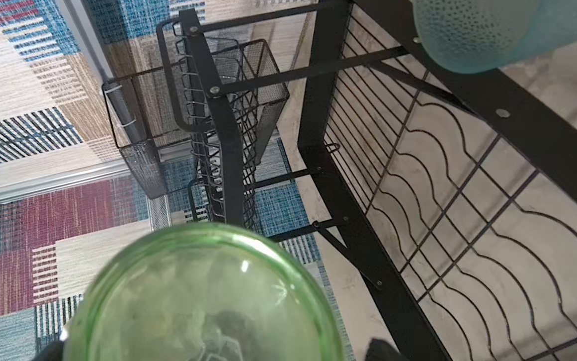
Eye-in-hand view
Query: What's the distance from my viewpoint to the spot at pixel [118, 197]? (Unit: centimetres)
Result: 86.5 centimetres.
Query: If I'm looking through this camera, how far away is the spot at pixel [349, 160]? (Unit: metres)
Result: 0.581 metres.
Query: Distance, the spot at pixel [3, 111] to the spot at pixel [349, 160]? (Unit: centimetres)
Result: 63.8 centimetres.
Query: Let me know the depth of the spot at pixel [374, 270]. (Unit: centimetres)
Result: 49.6 centimetres.
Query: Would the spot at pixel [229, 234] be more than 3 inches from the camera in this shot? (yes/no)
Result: Yes.
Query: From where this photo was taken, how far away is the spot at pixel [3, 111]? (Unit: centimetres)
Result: 53.3 centimetres.
